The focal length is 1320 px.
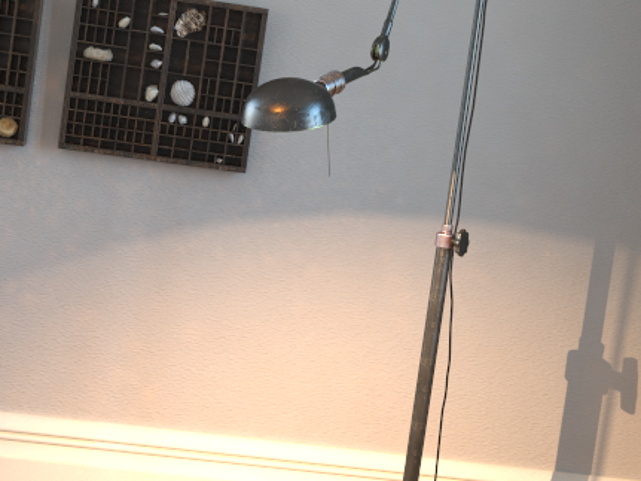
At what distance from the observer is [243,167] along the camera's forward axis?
10.8ft

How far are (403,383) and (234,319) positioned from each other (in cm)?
48

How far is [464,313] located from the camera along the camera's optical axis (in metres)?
3.47

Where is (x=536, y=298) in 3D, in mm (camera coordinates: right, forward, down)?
(569, 3484, 152)

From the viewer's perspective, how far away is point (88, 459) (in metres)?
3.37

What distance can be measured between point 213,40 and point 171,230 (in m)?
0.49

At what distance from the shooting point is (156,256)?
3361 millimetres

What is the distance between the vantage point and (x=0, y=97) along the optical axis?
3.26m

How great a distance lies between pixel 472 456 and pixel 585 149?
33.9 inches

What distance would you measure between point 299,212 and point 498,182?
20.8 inches

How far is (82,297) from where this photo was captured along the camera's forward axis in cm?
335

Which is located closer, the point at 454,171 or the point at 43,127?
the point at 454,171

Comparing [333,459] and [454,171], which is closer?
[454,171]

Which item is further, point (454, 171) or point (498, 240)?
point (498, 240)

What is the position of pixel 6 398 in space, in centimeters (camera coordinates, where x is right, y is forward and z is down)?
(-79, 336, 40)

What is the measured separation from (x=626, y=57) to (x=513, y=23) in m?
0.32

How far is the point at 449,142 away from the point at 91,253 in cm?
96

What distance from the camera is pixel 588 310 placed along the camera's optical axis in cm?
350

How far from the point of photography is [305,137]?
3.37 meters

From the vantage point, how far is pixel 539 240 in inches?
136

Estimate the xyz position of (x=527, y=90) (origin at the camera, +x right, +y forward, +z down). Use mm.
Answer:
(539, 3418, -392)
